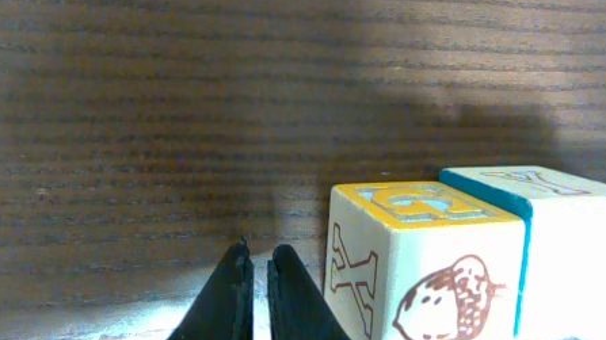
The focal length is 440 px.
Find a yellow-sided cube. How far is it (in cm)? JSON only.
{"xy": [425, 245], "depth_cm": 8.0}
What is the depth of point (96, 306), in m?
0.097
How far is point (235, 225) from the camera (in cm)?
10.3
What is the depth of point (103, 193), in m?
0.095
